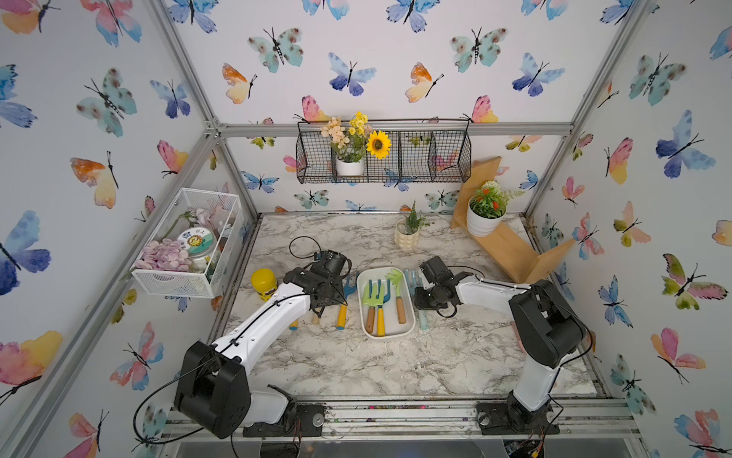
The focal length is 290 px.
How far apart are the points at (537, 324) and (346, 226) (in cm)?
83.8
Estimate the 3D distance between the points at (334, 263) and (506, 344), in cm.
60.4
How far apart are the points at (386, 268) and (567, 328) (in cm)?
57.7
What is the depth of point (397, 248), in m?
1.12
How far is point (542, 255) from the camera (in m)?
0.83
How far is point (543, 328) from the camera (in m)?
0.49
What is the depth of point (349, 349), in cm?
87.4
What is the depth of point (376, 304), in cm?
95.2
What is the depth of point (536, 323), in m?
0.49
